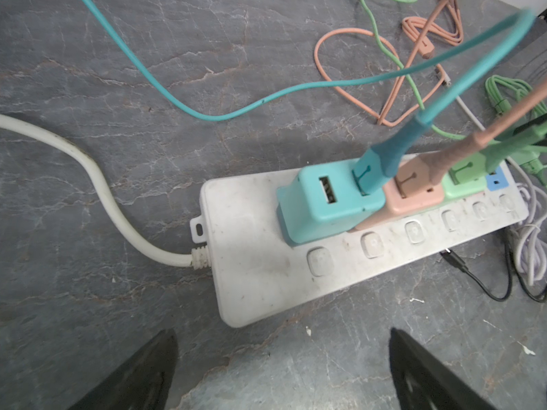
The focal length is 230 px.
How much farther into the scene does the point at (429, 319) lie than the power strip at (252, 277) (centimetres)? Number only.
5.9
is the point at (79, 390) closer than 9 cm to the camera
No.
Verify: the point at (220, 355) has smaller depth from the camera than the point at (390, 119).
Yes.
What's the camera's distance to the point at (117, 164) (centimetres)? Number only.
15.2
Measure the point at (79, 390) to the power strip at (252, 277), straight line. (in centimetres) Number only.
9.9
